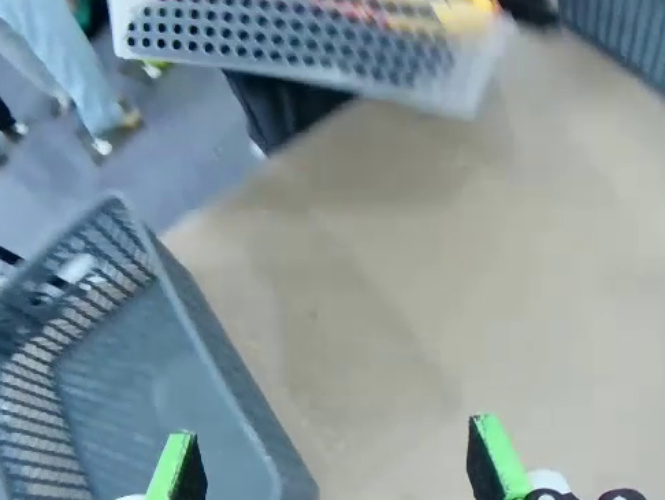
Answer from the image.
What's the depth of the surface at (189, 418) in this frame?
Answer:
42.6 centimetres.
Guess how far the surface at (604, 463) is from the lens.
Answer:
32.7 centimetres.
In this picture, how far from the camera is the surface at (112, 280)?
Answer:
46.9 centimetres.
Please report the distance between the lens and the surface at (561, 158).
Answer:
46.0 centimetres.
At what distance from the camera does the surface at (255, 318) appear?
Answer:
46.1 centimetres.
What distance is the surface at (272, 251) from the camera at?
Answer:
49.0 centimetres.
